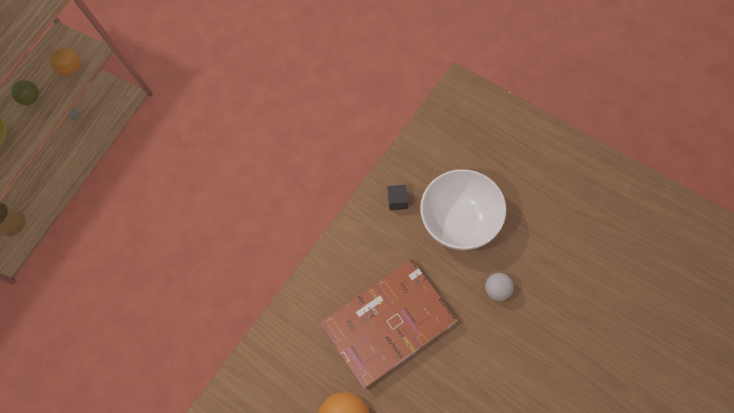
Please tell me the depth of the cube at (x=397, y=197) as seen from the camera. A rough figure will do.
1035 mm
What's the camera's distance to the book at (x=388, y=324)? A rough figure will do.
967 mm
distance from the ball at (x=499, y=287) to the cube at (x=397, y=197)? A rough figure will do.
221 mm
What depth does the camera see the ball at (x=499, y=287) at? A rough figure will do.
956 mm
